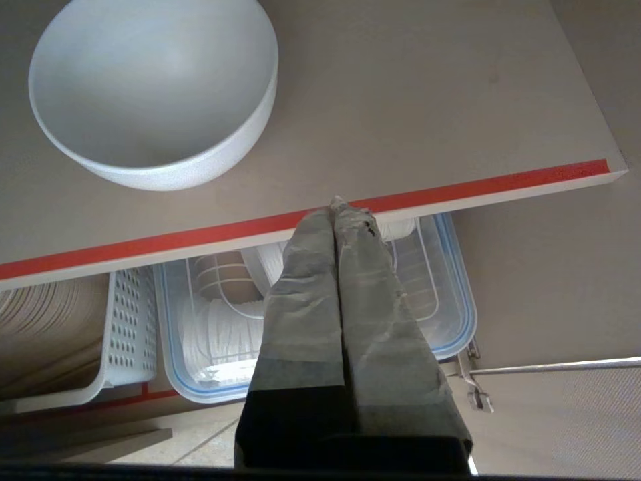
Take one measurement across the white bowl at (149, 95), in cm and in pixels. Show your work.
True size ≈ 11.0 cm
Endpoints: (29, 95), (274, 95)
Apparent size = 274 - 29 = 245 px
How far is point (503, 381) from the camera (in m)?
0.44
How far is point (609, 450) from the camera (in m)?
0.29
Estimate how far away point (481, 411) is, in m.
0.51
